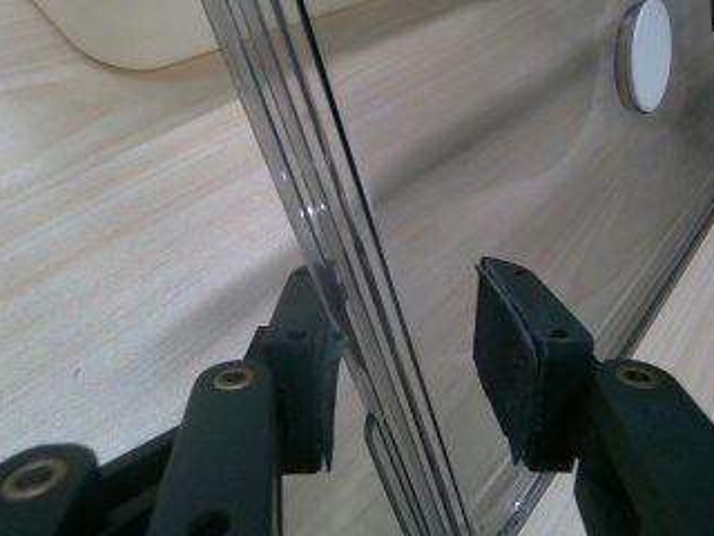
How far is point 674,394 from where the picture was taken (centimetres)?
Around 6.5 centimetres.

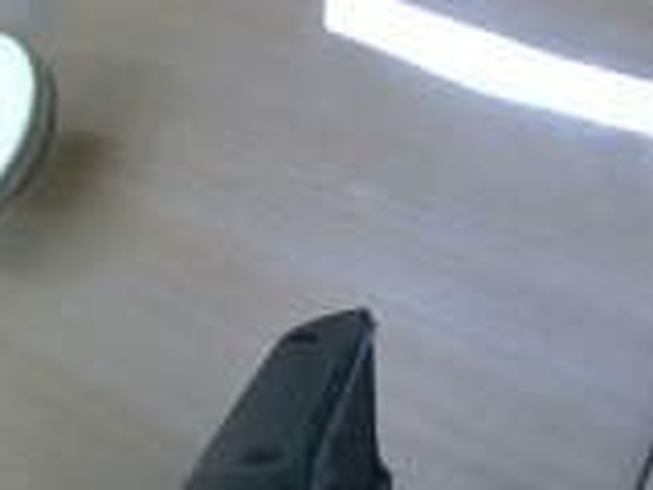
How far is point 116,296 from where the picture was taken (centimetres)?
Around 17.1 centimetres.

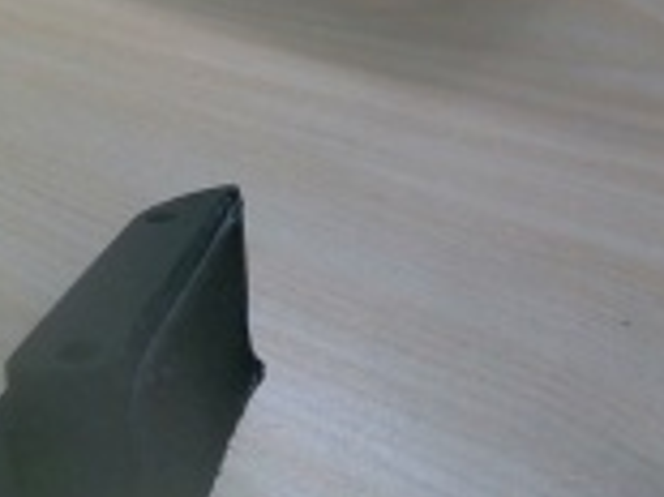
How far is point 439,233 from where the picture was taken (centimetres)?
Around 16.4 centimetres.

